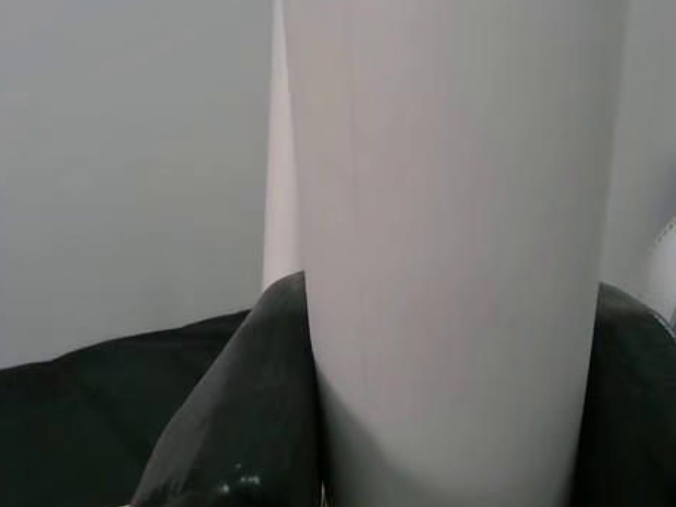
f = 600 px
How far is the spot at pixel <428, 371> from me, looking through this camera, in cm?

5.9 cm

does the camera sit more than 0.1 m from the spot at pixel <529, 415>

No

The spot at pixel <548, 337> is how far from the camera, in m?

0.059 m

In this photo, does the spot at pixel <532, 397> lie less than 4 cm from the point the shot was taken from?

No

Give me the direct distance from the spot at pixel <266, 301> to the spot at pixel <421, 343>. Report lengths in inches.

1.0 in

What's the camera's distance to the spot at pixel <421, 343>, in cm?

5.9 cm

